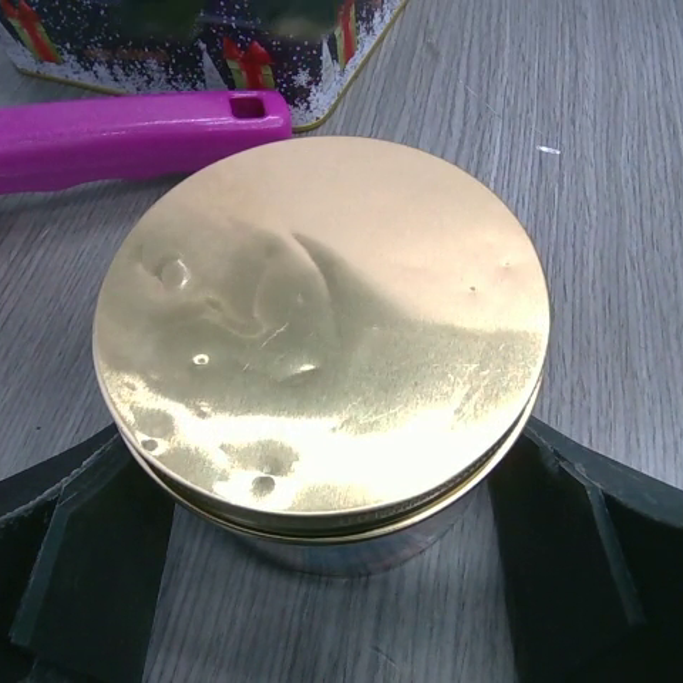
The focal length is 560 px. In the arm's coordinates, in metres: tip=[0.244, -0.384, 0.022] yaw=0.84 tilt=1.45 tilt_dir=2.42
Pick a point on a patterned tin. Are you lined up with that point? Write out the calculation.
Patterned tin: at (179, 49)
Going straight down, the gripper lands at: (337, 412)
Error right in the image ≈ -0.057 m
Error up in the image ≈ 0.143 m
Image right, in the arm's axes = (cos(yaw), sin(yaw)) = (cos(0.84), sin(0.84)) = (0.667, 0.745)
Image up, in the arm's axes = (-sin(yaw), cos(yaw)) = (-0.745, 0.667)
Move = error right × image right + error up × image up = -0.057 × (0.667, 0.745) + 0.143 × (-0.745, 0.667) = (-0.145, 0.053) m
Goal = tip + move = (0.244, -0.384) + (-0.145, 0.053) = (0.099, -0.331) m
Length of the move = √((-0.145)² + 0.053²) = 0.154 m
Lined up (within 0.02 m)? 0.154 ≥ 0.02, so no
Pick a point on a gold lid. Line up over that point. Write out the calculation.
Gold lid: at (322, 320)
Going straight down, the gripper lands at: (337, 412)
Error right in the image ≈ 0.005 m, ignoring height (the point only appears left of the landing spot because of the viewpoint)
Error up in the image ≈ -0.012 m, ignoring height (the point only appears above the landing spot because of the viewpoint)
Image right, in the arm's axes = (cos(yaw), sin(yaw)) = (cos(0.84), sin(0.84)) = (0.667, 0.745)
Image up, in the arm's axes = (-sin(yaw), cos(yaw)) = (-0.745, 0.667)
Move = error right × image right + error up × image up = 0.005 × (0.667, 0.745) + (-0.012) × (-0.745, 0.667) = (0.012, -0.004) m
Goal = tip + move = (0.244, -0.384) + (0.012, -0.004) = (0.256, -0.388) m
Length of the move = √(0.012² + (-0.004)²) = 0.013 m
Lined up to begin with (within 0.02 m)? 0.013 < 0.02, so yes
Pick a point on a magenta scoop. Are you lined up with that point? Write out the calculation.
Magenta scoop: at (66, 143)
Going straight down, the gripper lands at: (337, 412)
Error right in the image ≈ -0.088 m
Error up in the image ≈ 0.090 m
Image right, in the arm's axes = (cos(yaw), sin(yaw)) = (cos(0.84), sin(0.84)) = (0.667, 0.745)
Image up, in the arm's axes = (-sin(yaw), cos(yaw)) = (-0.745, 0.667)
Move = error right × image right + error up × image up = -0.088 × (0.667, 0.745) + 0.090 × (-0.745, 0.667) = (-0.126, -0.006) m
Goal = tip + move = (0.244, -0.384) + (-0.126, -0.006) = (0.118, -0.390) m
Length of the move = √((-0.126)² + (-0.006)²) = 0.126 m
Lined up (within 0.02 m)? 0.126 ≥ 0.02, so no
